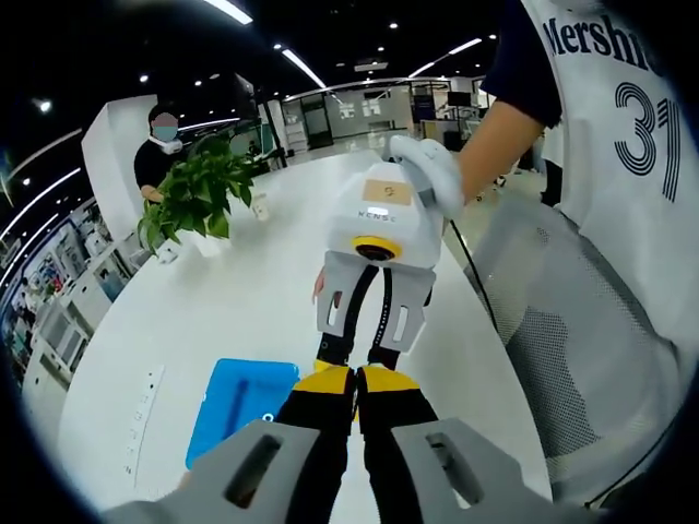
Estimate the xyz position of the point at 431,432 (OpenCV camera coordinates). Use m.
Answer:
(0.022, 0.048, 0.050)

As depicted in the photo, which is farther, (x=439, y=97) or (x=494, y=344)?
(x=439, y=97)

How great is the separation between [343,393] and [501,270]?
0.34m

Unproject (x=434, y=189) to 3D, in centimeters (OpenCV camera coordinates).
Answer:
(4.5, -4.1, 11.7)

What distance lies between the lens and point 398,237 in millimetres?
112

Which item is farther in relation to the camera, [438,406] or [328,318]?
[438,406]

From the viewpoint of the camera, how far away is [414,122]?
5.23 m

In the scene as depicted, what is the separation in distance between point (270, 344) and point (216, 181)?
0.42 m

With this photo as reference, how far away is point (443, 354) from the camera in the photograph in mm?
264

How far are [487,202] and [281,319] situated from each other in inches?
104.87

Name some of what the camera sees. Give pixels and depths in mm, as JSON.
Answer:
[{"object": "potted plant", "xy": [198, 191], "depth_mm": 435}, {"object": "blue container", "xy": [241, 409], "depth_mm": 234}]

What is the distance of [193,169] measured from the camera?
0.47m

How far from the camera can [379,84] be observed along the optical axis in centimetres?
472.7

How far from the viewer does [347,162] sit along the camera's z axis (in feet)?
4.19

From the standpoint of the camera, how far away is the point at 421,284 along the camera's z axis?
0.16 m

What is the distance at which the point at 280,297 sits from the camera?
41.2 centimetres

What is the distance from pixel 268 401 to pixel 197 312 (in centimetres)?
29.6

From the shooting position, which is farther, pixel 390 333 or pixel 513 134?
pixel 513 134
